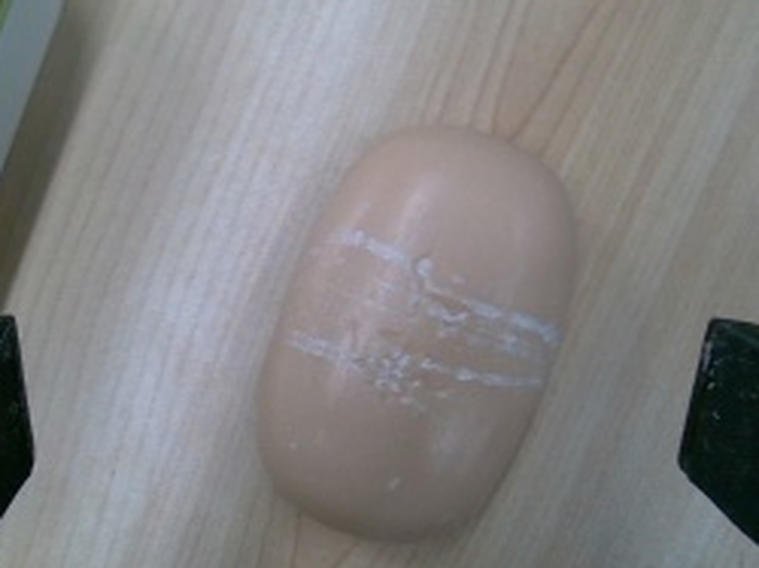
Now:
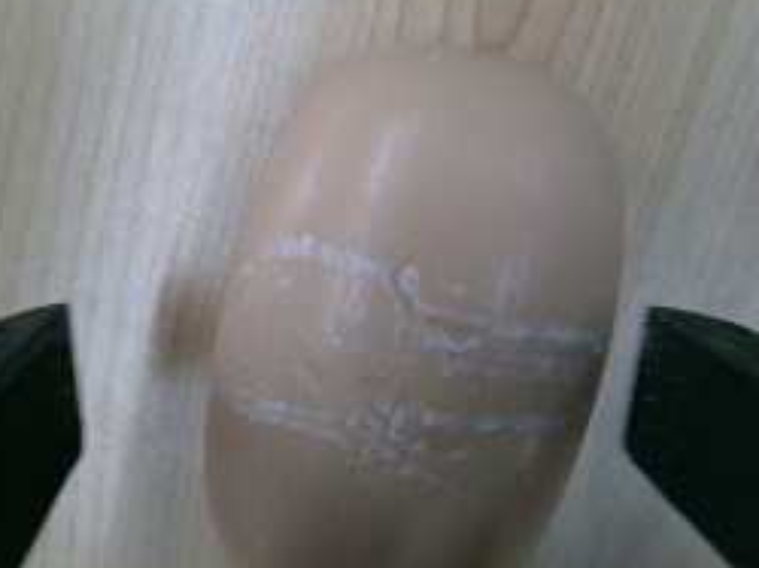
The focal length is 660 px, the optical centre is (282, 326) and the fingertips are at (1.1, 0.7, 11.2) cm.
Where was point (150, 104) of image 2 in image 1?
[259, 144]
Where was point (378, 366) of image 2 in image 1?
[395, 323]
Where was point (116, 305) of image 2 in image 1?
[209, 278]
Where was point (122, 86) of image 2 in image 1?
[243, 129]
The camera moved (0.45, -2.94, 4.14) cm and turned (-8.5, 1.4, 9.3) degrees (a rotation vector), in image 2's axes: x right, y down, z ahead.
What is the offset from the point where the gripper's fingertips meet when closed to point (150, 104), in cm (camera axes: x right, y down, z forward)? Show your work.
Match in image 1: (259, 144)
Lens distortion: small
Corrected for the turn = (259, 144) rotated by (8.5, -1.4, -9.3) degrees = (202, 41)
Parallax in y = 41 - 104 = -63 px
Pixels from centre = 41 - 326 = -285 px
Depth = (focal length × move down - pixels from centre × move ahead) / parallax = (660 × (-2.94) - (-285) × 4.14) / (-63) = (-1940.4 - (-1179.9)) / (-63) = -760.5 / (-63) = 12.1 cm
Right of the camera = (x - centre x) × depth / focal length = (150 - 282) × 12.1 / 660 = -2.4 cm
Down from the camera = (y - centre y) × depth / focal length = (104 - 326) × 12.1 / 660 = -4.1 cm
From the fingertips = (right, down, depth) - fingertips = (-2.4, -4.1, 12.1) - (1.1, 0.7, 11.2) = (-3.5, -4.8, 0.9) cm
Would closing now pinch that exact spot? no
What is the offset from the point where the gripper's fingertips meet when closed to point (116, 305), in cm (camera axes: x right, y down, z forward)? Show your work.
Match in image 1: (209, 278)
Lens distortion: small
Corrected for the turn = (209, 278) rotated by (8.5, -1.4, -9.3) degrees = (176, 192)
Parallax in y = 192 - 305 = -113 px
Pixels from centre = 192 - 326 = -134 px
Depth = (focal length × move down - pixels from centre × move ahead) / parallax = (660 × (-2.94) - (-134) × 4.14) / (-113) = (-1940.4 - (-554.76)) / (-113) = -1385.64 / (-113) = 12.3 cm
Right of the camera = (x - centre x) × depth / focal length = (116 - 282) × 12.3 / 660 = -3.1 cm
Down from the camera = (y - centre y) × depth / focal length = (305 - 326) × 12.3 / 660 = -0.4 cm
From the fingertips = (right, down, depth) - fingertips = (-3.1, -0.4, 12.3) - (1.1, 0.7, 11.2) = (-4.2, -1.1, 1.1) cm
Would closing now pinch that exact spot? maybe
